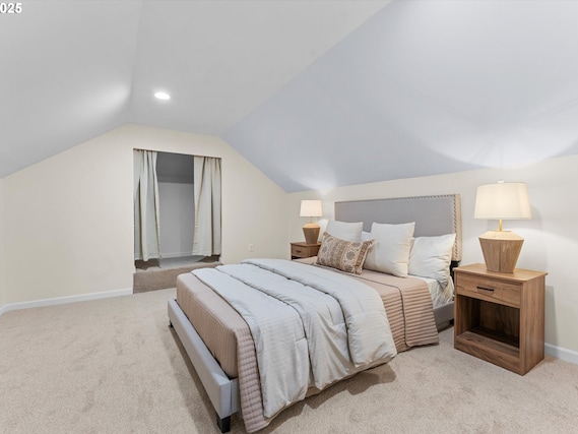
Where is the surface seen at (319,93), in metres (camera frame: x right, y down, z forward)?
(0.30, -1.22, 2.77)

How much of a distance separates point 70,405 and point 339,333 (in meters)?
1.65

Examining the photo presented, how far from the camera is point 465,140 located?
2.40m

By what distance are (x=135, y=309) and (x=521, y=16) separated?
4192 millimetres

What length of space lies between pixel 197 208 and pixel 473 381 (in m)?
4.12

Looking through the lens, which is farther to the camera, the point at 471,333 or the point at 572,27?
the point at 471,333

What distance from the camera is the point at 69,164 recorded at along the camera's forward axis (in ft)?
12.0

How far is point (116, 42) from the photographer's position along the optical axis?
6.45ft

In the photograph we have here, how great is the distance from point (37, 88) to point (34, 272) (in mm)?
2519

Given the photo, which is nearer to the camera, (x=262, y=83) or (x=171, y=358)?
(x=171, y=358)

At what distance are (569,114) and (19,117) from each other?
388cm

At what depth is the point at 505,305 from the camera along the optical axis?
7.09ft

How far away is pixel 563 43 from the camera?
151 cm

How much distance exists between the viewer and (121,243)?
3974 millimetres

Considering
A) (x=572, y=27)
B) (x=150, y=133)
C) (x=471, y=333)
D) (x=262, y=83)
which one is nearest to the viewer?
(x=572, y=27)

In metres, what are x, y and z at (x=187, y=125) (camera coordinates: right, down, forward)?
(-1.45, -1.31, 4.11)

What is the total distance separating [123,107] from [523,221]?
4169 mm

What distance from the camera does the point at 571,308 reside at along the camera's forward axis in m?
2.02

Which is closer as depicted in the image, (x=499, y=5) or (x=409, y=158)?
(x=499, y=5)

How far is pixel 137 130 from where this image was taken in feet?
13.3

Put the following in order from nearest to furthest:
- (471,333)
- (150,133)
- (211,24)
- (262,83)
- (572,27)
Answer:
(572,27), (211,24), (471,333), (262,83), (150,133)

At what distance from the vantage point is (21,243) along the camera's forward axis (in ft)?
11.2

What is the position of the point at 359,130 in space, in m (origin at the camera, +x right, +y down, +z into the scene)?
(0.76, -0.93, 3.00)
